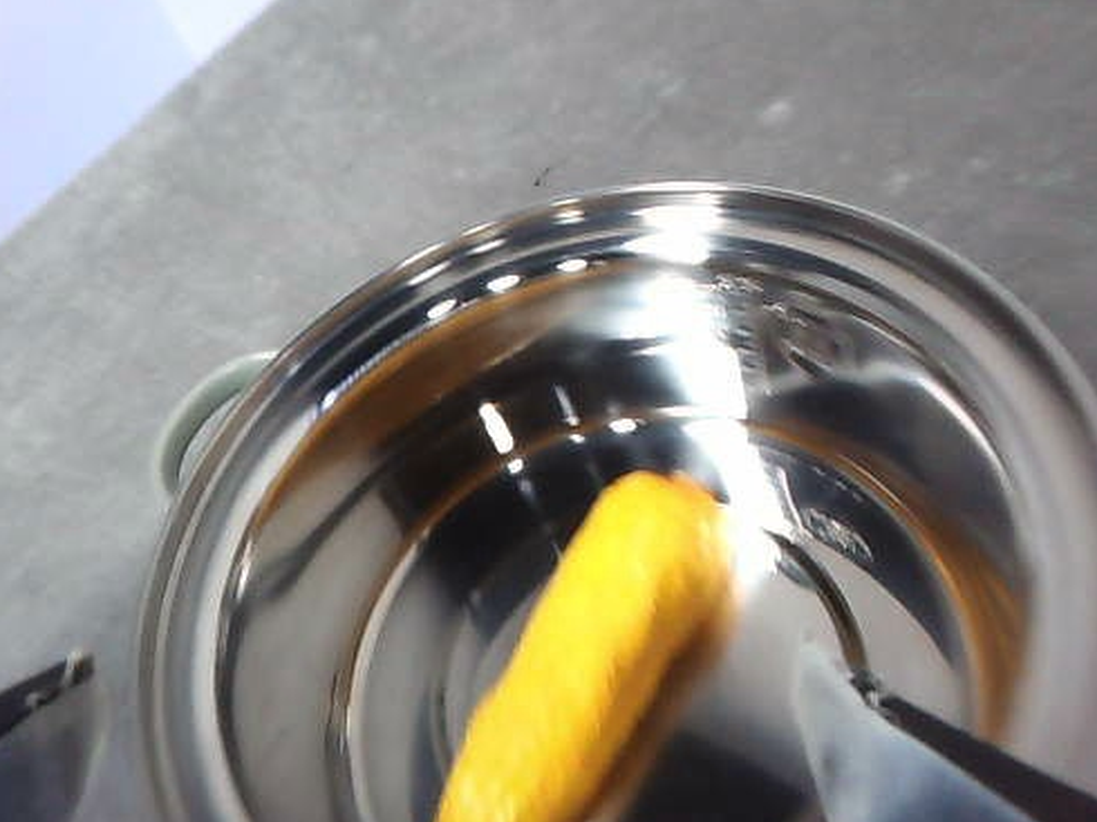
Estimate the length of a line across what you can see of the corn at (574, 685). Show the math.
Physical size ~ 3.9 cm
Endpoints: (517, 650), (636, 724)
Size in the image = sqrt((636 - 517)**2 + (724 - 650)**2) = 140 px
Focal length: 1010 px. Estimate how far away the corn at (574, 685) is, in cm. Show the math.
Depth = focal length * physical size / size in the image = 1010 * 3.9 / 140 = 28.1 cm
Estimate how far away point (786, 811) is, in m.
0.290
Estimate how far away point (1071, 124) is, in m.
0.436
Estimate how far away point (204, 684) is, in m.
0.273
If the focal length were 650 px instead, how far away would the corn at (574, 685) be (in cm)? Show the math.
Depth = focal length * physical size / size in the image = 650 * 3.9 / 140 = 18.1 cm
